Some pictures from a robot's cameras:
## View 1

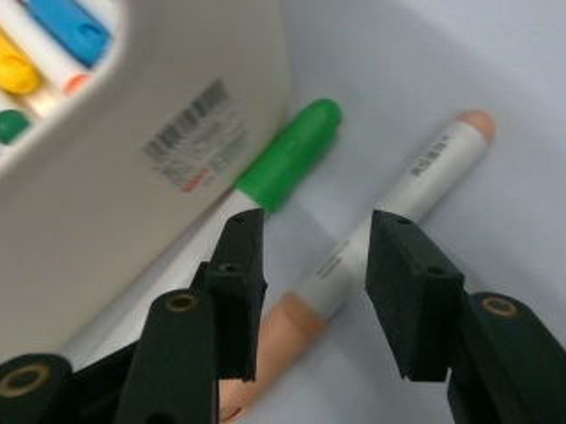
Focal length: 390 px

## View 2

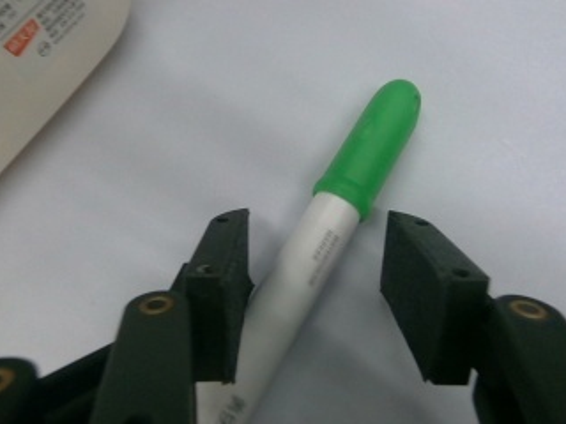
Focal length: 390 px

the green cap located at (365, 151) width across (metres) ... 0.016
